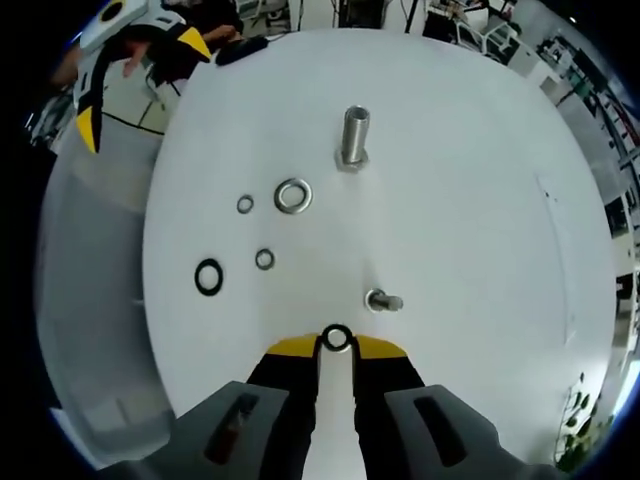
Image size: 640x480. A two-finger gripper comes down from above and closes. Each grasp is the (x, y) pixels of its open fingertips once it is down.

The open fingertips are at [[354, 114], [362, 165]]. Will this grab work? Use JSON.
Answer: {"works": true}

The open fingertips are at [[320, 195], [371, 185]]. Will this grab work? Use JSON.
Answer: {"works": false, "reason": "misses"}

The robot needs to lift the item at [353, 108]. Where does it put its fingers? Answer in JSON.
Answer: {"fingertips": [[331, 135], [377, 141]]}

